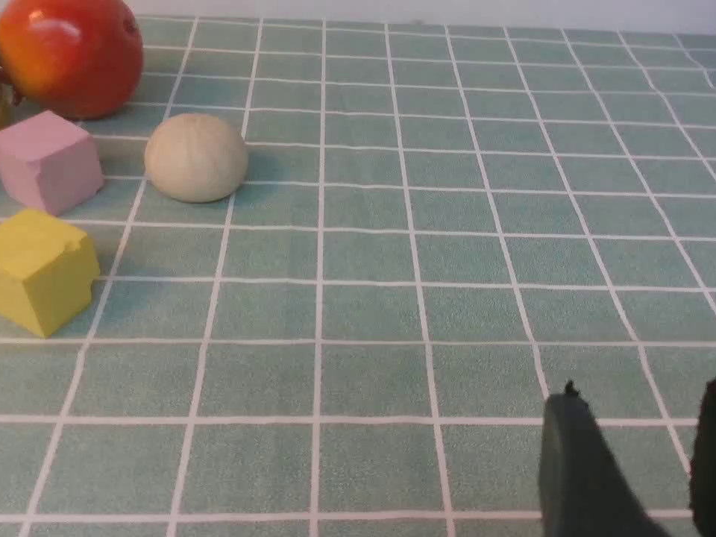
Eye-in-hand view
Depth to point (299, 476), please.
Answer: ~252 millimetres.
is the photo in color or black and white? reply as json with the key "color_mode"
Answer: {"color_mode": "color"}
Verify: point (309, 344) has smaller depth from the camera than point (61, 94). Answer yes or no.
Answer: Yes.
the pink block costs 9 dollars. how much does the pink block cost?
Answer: the pink block costs 9 dollars.
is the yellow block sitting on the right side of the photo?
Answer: no, it's on the left
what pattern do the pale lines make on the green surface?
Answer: a grid
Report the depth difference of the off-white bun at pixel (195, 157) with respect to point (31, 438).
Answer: ~89 millimetres.
